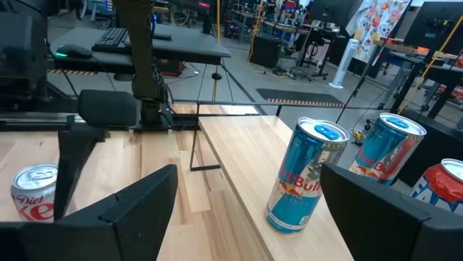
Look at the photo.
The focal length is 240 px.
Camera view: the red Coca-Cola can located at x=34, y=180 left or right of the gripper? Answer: Left.
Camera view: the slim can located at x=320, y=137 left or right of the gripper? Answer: Right.
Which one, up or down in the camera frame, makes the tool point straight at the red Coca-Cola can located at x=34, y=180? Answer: Down.
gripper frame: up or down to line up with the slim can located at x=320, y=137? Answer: Down.
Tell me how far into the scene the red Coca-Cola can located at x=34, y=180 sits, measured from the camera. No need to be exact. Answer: 31 centimetres.
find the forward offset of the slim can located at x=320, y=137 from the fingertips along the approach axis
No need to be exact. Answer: 11 centimetres.
